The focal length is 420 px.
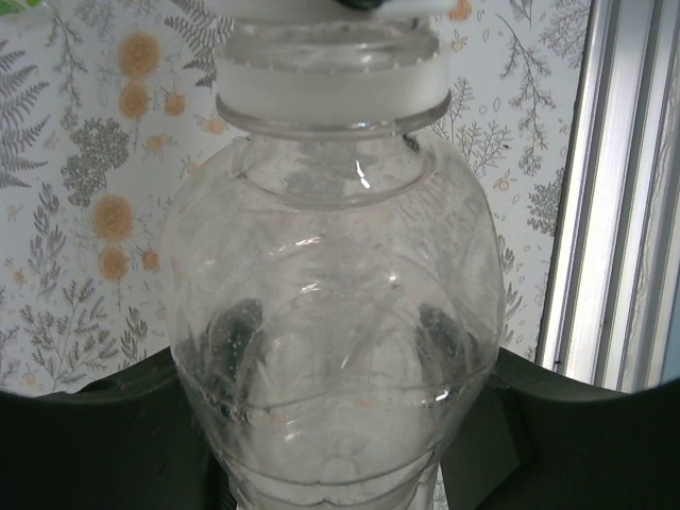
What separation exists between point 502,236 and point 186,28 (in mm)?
323

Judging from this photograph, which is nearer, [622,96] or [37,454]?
[37,454]

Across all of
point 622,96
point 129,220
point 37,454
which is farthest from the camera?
point 129,220

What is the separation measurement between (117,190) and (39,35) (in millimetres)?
162

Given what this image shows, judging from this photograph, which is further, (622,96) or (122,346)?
(122,346)

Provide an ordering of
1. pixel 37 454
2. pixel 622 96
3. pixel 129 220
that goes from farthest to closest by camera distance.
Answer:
pixel 129 220 → pixel 622 96 → pixel 37 454

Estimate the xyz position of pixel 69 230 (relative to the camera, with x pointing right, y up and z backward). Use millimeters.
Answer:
(-247, 24, -382)

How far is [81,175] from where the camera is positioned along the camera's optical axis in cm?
37.9

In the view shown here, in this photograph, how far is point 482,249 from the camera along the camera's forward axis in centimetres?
33.8

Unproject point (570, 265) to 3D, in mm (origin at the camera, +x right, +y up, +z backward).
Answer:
(185, -7, -327)

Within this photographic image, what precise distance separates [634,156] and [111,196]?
17.33 inches

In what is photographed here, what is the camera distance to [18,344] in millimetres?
392

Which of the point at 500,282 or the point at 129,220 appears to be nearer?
the point at 500,282

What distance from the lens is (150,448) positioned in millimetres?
65

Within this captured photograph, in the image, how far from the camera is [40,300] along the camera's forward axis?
388 mm

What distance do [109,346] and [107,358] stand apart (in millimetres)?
11

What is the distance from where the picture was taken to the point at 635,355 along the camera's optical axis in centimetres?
32.3

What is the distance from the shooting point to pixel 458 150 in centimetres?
33.5

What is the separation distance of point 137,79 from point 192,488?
382 mm

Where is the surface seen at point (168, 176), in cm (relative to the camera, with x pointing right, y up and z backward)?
(-14.9, 7.0, -36.8)

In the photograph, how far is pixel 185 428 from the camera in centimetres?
7.9

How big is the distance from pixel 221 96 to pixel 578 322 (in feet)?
1.156

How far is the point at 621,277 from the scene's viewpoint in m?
0.323
